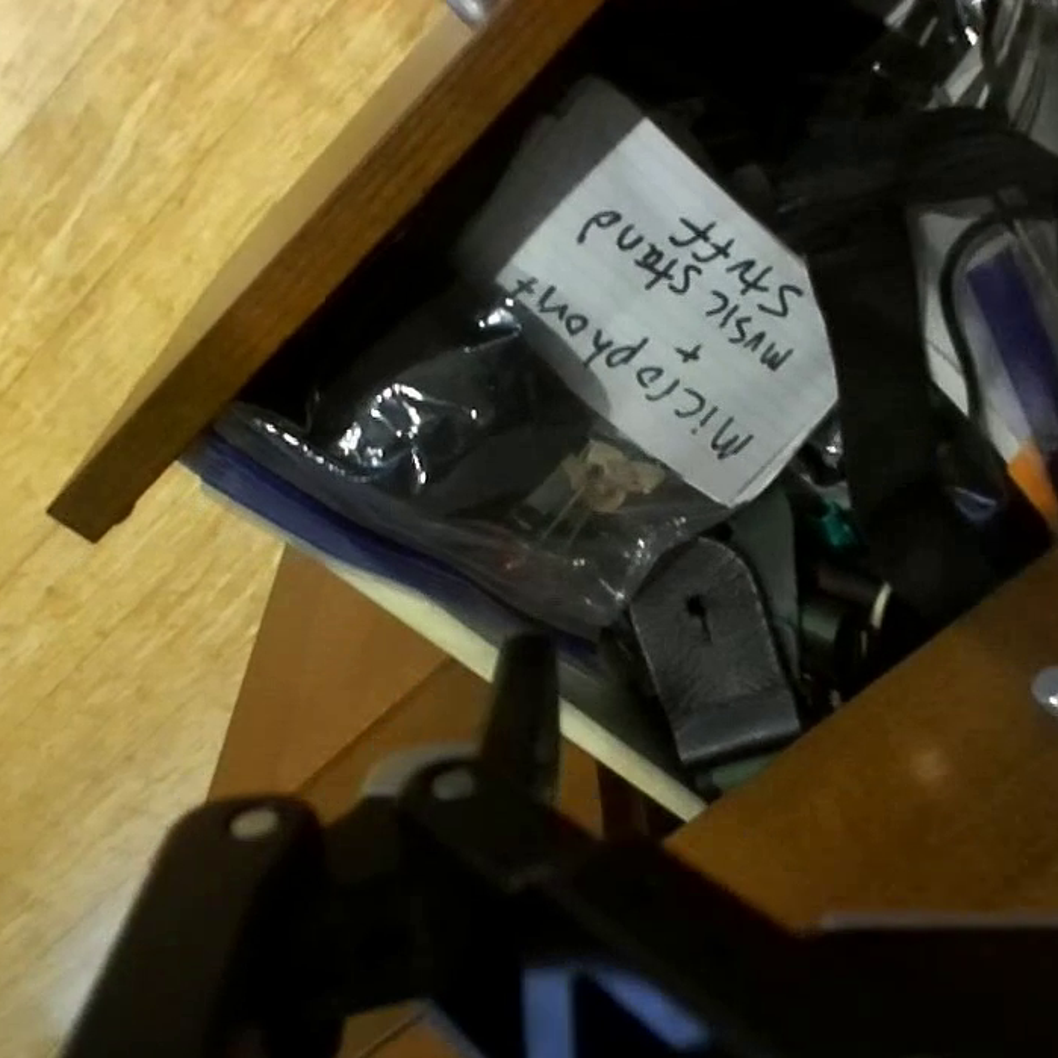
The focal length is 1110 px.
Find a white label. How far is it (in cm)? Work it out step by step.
Pixel: (657, 285)
Opposite edges: (513, 164), (806, 436)
Apparent span = √((806 − 513)² + (436 − 164)²) = 400 px
Actual span ≈ 13.2 cm
Depth = focal length × actual span ÷ apparent span = 1110 × 13.2 ÷ 400 = 36.6 cm
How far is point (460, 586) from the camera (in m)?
0.376
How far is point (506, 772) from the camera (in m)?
0.122
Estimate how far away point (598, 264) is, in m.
0.331
